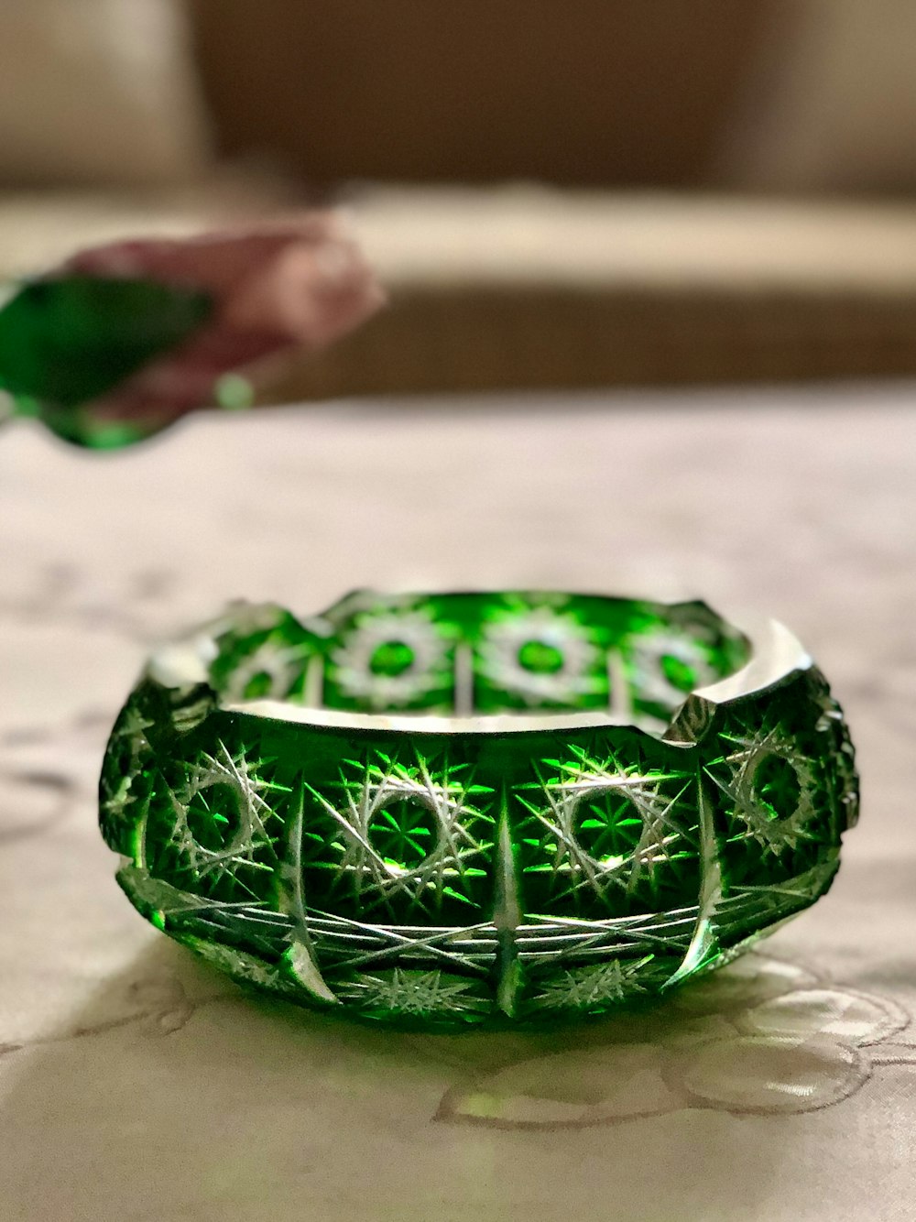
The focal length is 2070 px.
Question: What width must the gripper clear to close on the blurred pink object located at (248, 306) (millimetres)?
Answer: The blurred pink object located at (248, 306) is roughly 33 mm across.

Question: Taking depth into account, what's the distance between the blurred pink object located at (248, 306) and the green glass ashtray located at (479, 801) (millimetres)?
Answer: Measured point to point, the blurred pink object located at (248, 306) and the green glass ashtray located at (479, 801) are 121 mm apart.

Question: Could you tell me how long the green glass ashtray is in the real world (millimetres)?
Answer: The longest visible dimension of the green glass ashtray is 151 mm.

